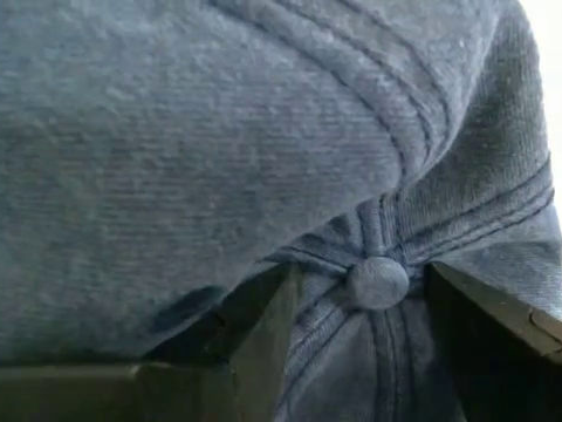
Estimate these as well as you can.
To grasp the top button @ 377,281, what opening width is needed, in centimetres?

1.7

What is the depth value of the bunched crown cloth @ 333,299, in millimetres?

103

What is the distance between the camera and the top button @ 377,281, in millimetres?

100

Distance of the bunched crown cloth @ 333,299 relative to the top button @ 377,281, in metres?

0.013

